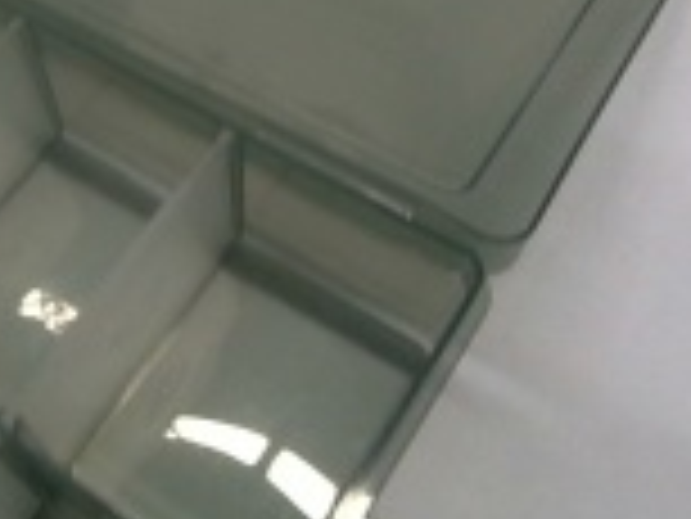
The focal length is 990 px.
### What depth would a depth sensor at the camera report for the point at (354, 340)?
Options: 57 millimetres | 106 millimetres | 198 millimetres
198 millimetres

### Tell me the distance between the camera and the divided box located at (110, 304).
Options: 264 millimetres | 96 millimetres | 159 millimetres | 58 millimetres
159 millimetres

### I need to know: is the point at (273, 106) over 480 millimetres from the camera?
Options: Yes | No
No

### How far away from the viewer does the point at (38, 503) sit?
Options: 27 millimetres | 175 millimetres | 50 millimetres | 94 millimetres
175 millimetres

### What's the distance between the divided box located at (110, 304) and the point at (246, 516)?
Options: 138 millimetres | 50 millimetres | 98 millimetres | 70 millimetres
50 millimetres

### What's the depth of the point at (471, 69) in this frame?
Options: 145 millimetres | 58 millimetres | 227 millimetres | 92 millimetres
227 millimetres

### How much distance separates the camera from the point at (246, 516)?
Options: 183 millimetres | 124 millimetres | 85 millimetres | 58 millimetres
183 millimetres

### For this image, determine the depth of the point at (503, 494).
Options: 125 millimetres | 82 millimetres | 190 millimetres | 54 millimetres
190 millimetres

